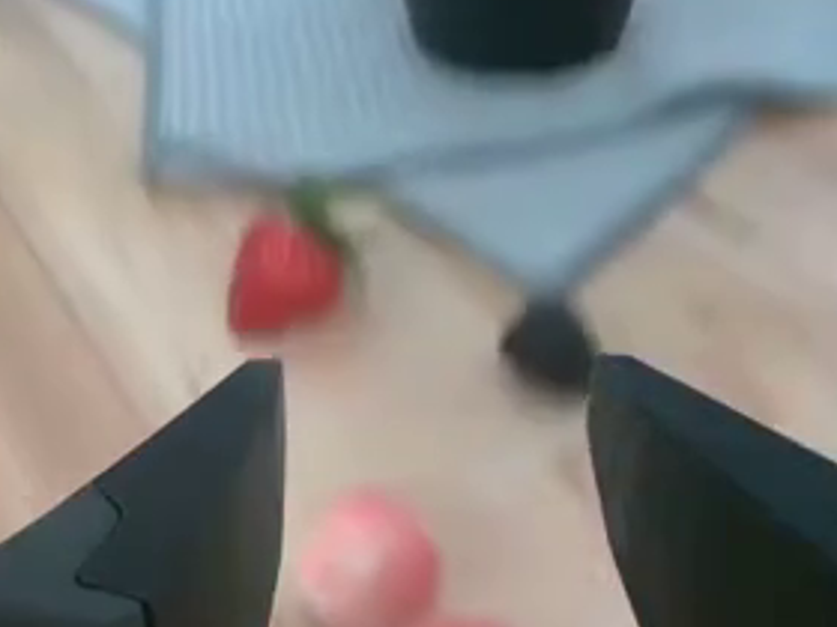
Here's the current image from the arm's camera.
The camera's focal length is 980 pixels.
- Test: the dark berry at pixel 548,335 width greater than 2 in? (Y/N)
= N
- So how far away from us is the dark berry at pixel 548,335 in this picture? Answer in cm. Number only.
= 24.8
